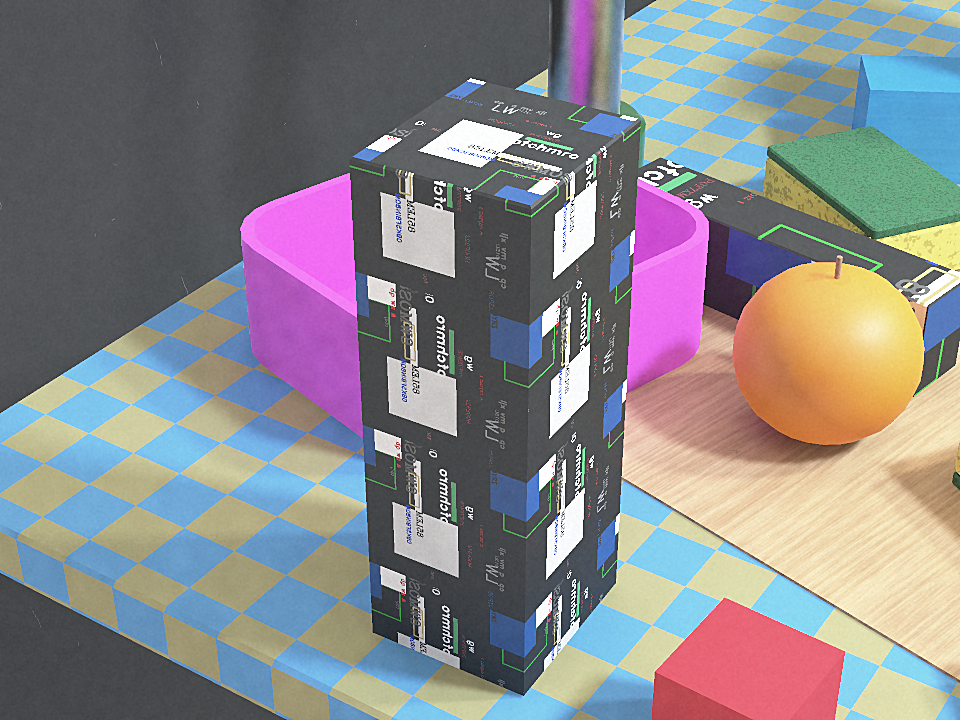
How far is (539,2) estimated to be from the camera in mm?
1334

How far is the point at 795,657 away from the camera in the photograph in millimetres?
558

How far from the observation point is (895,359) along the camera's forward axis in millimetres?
695

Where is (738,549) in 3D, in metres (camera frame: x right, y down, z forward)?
(0.105, 0.077, 0.678)

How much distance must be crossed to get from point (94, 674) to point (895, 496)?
2.001 ft

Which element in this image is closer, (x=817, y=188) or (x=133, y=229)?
(x=817, y=188)

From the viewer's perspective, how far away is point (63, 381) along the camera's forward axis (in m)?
0.78

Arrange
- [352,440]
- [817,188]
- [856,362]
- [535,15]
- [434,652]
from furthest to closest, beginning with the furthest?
[535,15] → [817,188] → [352,440] → [856,362] → [434,652]

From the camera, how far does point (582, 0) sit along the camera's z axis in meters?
0.89

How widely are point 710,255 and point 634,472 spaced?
0.15 meters

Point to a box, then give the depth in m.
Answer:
[494, 372], 0.539 m

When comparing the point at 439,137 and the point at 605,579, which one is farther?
the point at 605,579

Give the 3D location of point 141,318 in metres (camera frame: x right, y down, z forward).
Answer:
(-0.210, -0.026, 1.041)

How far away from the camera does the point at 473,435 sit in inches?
21.94

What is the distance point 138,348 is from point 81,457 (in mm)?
89

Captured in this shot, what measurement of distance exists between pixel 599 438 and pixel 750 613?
0.08 metres

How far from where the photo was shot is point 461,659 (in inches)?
24.23

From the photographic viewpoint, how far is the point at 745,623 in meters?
0.57
